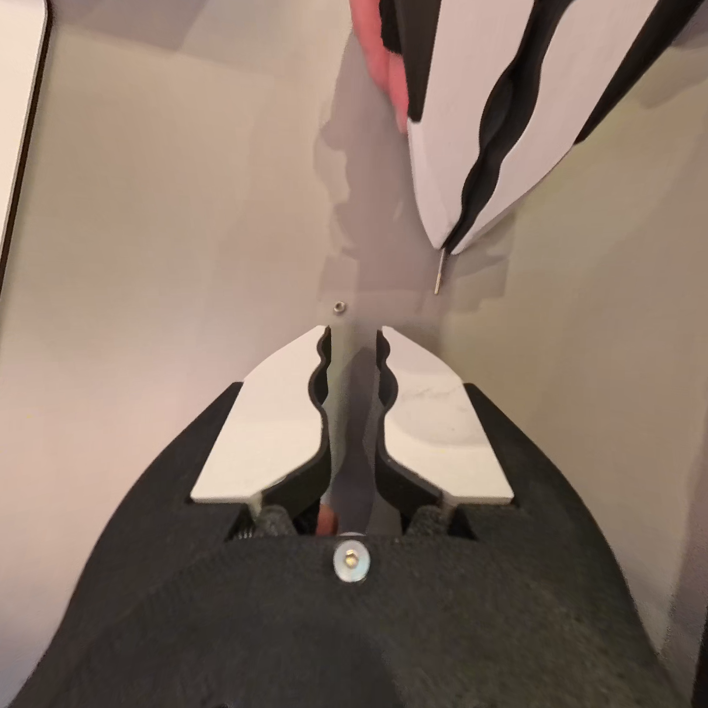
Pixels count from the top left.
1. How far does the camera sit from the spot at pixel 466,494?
About 6.3 cm
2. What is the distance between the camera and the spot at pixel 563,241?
About 15.7 cm
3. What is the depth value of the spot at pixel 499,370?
About 15.7 cm
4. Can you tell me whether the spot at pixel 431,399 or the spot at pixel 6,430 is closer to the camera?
The spot at pixel 431,399
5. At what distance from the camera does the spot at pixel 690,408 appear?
About 16.2 cm
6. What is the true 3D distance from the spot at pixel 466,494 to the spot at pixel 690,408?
About 18.8 cm
